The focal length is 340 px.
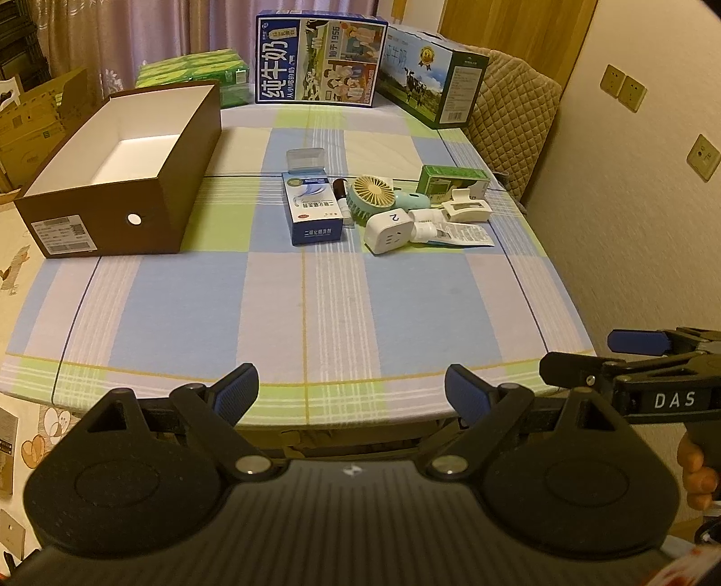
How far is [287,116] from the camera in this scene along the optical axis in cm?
66.2

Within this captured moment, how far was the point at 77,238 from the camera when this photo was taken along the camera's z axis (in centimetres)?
33.2

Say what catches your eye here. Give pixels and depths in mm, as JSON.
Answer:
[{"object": "checked tablecloth", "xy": [316, 307], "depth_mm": 370}, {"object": "empty brown box", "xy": [131, 180], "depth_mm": 295}, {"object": "white tube", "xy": [455, 235], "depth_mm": 470}, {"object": "green box", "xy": [453, 180], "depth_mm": 498}, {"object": "white plug adapter", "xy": [388, 226], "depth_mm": 403}, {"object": "blue-white carton", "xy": [313, 212], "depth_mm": 413}]

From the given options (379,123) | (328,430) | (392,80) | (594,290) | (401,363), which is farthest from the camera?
(594,290)

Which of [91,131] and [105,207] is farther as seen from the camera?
[91,131]

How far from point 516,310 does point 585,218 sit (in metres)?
0.747

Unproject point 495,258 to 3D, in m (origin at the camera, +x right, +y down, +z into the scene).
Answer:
(0.209, -0.041, 0.466)

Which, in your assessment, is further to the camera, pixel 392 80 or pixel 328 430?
pixel 392 80

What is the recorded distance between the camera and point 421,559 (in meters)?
0.037

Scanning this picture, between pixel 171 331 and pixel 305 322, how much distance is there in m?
0.148

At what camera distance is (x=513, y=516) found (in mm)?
42

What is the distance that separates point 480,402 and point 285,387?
236mm

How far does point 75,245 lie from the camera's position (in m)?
0.339

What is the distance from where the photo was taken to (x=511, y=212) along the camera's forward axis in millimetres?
555

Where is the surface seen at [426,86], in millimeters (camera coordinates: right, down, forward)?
(167, -457, 663)

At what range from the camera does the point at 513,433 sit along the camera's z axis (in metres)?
0.074

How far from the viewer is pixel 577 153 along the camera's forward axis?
33.74 inches

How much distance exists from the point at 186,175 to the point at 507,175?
92.2 centimetres
